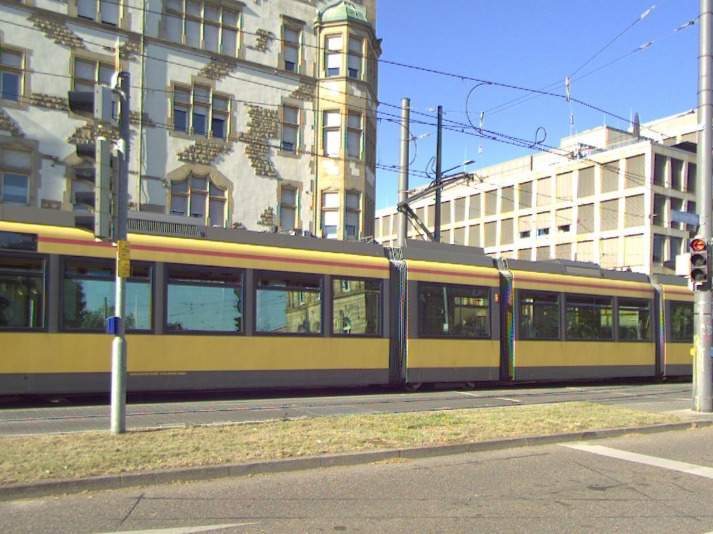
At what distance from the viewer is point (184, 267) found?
12096 millimetres

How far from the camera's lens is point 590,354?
60.3 ft

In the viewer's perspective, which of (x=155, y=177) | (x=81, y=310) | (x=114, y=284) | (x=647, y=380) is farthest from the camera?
(x=155, y=177)

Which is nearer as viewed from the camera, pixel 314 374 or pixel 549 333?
pixel 314 374

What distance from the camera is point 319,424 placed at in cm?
782

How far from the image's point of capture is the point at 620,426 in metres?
9.19

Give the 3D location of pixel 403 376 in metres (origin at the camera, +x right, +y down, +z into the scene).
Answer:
(1.09, 2.45, 14.89)

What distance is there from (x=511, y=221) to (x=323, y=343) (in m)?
66.7

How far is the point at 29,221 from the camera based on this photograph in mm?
10622

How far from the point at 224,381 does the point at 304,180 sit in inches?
744

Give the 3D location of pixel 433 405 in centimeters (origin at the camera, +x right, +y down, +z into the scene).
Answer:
(123, 215, 1035)

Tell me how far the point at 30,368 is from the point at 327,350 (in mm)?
5747

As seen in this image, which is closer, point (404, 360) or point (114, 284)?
point (114, 284)

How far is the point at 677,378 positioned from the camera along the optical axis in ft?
65.3

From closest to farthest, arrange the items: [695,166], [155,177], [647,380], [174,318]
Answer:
[174,318] → [695,166] → [647,380] → [155,177]

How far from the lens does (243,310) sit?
1519 cm

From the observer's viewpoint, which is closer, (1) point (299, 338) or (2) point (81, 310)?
(2) point (81, 310)

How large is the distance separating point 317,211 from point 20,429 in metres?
23.2

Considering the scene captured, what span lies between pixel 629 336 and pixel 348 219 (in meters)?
14.6

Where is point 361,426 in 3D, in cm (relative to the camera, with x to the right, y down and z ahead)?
(6, 190, 788)

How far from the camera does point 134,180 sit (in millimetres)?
25718

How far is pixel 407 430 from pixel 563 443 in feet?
6.67

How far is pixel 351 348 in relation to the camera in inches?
548
